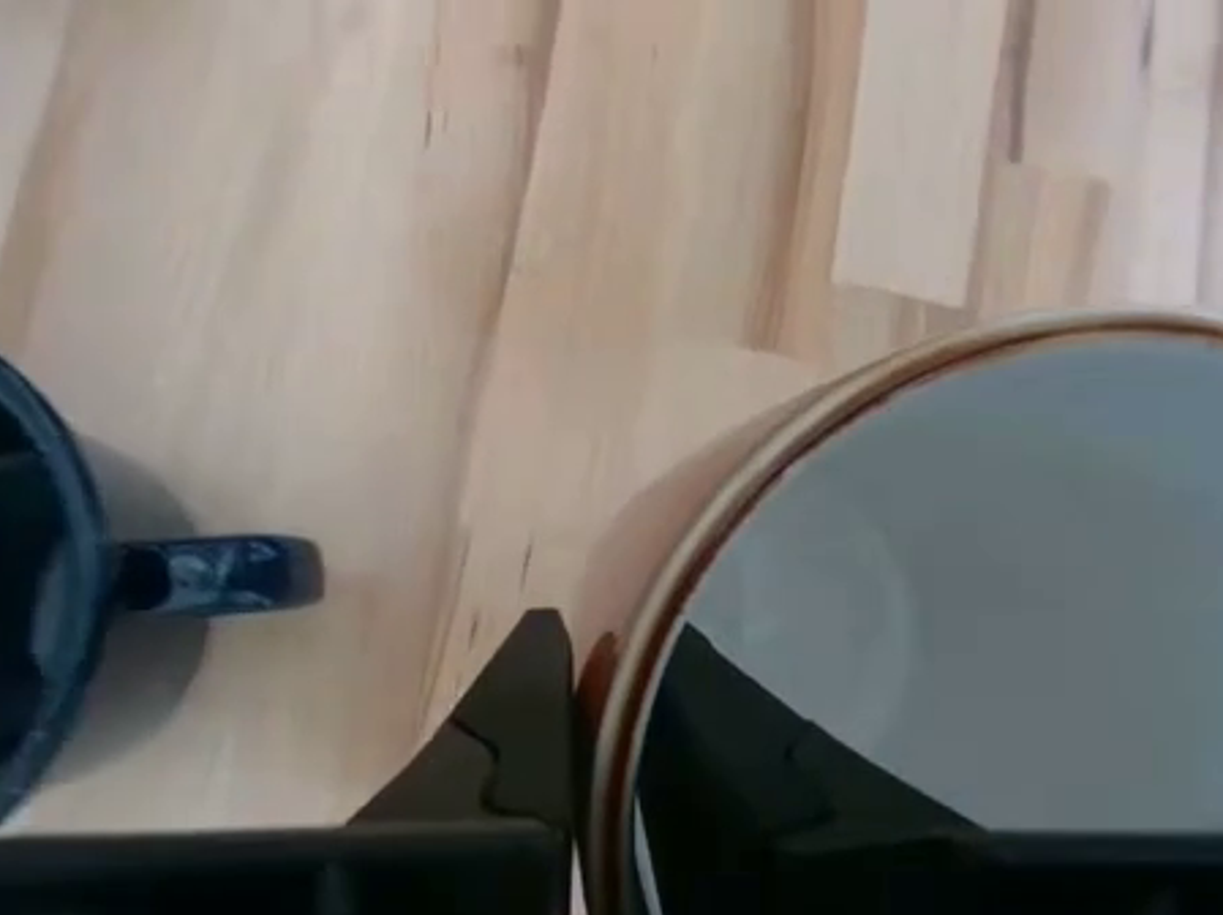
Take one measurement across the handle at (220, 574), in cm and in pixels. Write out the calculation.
Physical size ≈ 1.5 cm
Edges: (220, 537), (220, 614)
Apparent size = 614 − 537 = 77 px
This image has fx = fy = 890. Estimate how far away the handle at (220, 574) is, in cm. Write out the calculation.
Distance = focal length × physical size ÷ apparent size = 890 × 1.5 ÷ 77 = 17.3 cm
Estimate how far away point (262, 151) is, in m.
0.250
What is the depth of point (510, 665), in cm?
8.8
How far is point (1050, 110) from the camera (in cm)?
27.2
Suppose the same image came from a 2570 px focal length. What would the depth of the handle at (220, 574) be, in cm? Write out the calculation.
Distance = focal length × physical size ÷ apparent size = 2570 × 1.5 ÷ 77 = 50.1 cm
